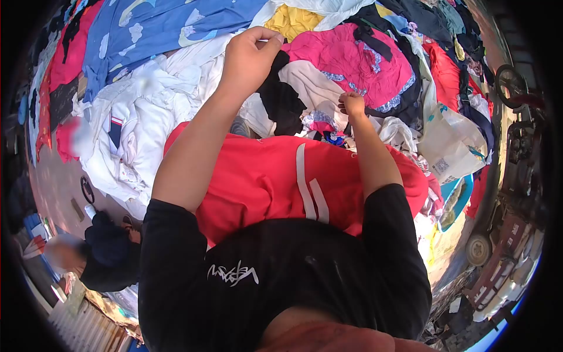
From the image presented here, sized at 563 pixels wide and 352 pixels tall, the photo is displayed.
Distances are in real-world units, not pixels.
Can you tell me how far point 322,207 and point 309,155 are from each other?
21.3cm

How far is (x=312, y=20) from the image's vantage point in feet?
1.964

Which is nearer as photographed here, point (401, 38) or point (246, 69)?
point (246, 69)

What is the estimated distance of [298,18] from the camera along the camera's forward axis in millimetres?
603

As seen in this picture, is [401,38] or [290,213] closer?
[290,213]

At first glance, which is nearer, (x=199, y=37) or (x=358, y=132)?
(x=358, y=132)

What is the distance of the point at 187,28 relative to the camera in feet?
1.940

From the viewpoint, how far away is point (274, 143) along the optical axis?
1.781 feet

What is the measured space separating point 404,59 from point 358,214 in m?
0.702

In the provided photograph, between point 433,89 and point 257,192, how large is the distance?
1.046 m

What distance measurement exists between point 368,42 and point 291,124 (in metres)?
0.508

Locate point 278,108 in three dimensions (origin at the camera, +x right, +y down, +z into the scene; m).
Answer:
(0.001, -0.249, 0.736)

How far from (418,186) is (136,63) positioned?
1.389m

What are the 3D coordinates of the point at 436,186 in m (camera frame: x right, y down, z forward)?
(0.677, 0.082, 0.544)

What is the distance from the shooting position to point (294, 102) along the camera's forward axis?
707 mm

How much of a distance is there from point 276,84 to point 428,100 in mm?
798

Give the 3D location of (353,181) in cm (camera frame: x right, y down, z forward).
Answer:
(22.3, 4.3, 50.1)

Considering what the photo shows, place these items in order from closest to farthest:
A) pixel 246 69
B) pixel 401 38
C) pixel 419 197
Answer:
pixel 246 69 < pixel 419 197 < pixel 401 38

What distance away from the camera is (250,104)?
75.1 centimetres

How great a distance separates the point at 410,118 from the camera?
0.681m

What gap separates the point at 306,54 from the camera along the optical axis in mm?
645

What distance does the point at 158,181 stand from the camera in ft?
0.864

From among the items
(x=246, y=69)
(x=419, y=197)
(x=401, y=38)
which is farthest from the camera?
(x=401, y=38)
